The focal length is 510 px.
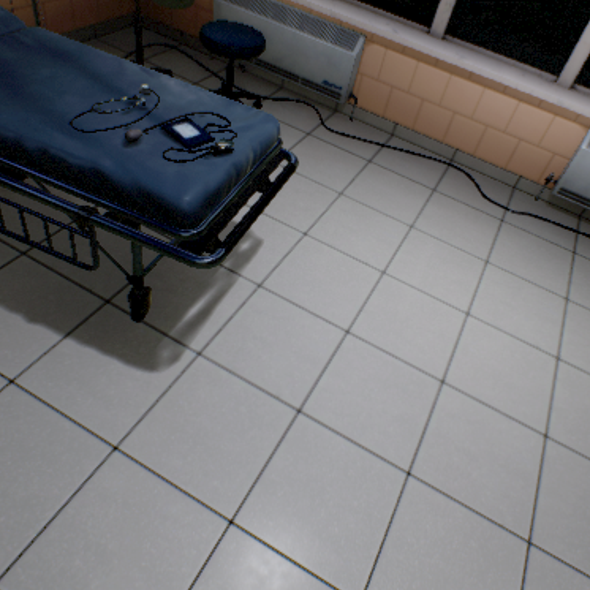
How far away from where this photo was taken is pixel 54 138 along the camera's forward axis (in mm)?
1751

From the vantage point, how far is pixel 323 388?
2.24m

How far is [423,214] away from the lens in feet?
10.6

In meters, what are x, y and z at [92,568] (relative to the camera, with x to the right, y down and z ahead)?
(-0.62, 0.84, 1.69)

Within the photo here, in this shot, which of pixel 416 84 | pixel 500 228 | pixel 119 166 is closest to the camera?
pixel 119 166

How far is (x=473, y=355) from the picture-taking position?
2502mm

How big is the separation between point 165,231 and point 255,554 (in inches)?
44.2

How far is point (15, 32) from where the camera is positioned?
7.23 feet

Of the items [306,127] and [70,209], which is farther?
[306,127]

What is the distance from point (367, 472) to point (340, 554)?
0.32 meters

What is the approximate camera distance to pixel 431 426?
7.22ft

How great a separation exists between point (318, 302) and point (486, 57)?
2.19 metres

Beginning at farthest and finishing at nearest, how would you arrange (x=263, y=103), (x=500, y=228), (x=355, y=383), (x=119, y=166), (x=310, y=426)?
(x=263, y=103), (x=500, y=228), (x=355, y=383), (x=310, y=426), (x=119, y=166)

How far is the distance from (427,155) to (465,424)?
2.23 m

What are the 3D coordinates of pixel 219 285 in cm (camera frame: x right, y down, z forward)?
(-37, -6, 254)

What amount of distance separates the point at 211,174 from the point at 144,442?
1.02 m

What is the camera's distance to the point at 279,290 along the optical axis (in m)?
2.58

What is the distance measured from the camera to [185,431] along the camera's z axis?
6.63ft

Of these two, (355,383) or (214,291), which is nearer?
(355,383)

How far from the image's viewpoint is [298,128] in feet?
12.0

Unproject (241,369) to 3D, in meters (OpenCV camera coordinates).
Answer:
(-0.23, 0.31, 2.24)

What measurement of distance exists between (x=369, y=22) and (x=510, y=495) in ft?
9.89
